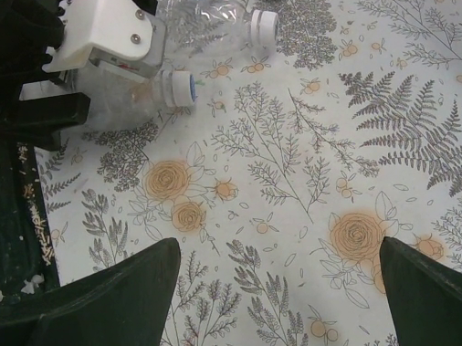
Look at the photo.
**how far is it the bottle at (210, 25) to the white screw cap at (265, 20)
Answer in centimeters.**
Around 6.2 cm

**For a two-finger grasp, how wide is the white screw cap at (265, 20)? Answer in centimeters.**
Around 2.3 cm

**So how far away from us is the bottle at (210, 25) in this picture? Answer in centimeters.**
Around 34.8 cm

**depth from camera for the white screw cap at (265, 20)
Answer in centimeters.**
Around 32.1 cm

